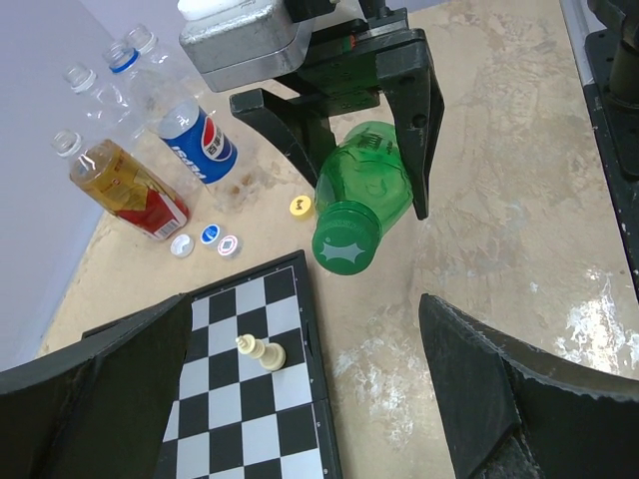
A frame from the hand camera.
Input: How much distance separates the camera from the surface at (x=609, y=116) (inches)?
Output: Around 14.7 in.
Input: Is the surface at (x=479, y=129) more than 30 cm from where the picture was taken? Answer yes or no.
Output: Yes
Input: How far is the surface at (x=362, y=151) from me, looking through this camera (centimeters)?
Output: It's 22.0 cm away.
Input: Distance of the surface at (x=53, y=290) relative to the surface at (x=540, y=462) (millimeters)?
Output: Roughly 699 mm.
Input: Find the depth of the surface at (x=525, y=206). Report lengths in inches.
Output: 14.7 in from the camera.
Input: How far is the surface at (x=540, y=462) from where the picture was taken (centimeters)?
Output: Estimated at 6.8 cm.
